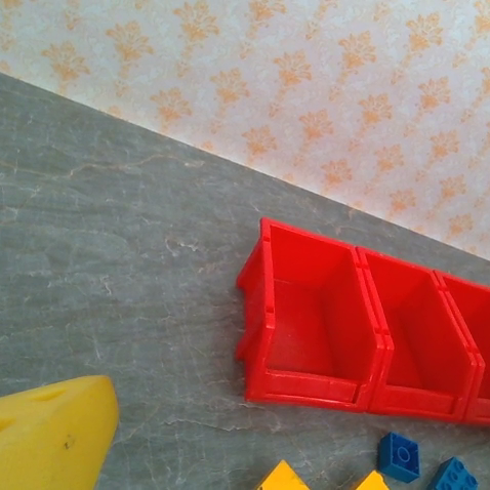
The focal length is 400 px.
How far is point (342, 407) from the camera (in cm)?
36.7
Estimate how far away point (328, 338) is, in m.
0.453
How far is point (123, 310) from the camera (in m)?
0.367
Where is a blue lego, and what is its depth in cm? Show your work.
Position in the image: (399, 463)
Edge pixels: (378, 457), (418, 457)
Size in the image = 418 - 378 = 40 px
True size ≈ 3.9 cm
Distance = focal length × true size / size in the image = 400 × 3.9 / 40 = 39.0 cm
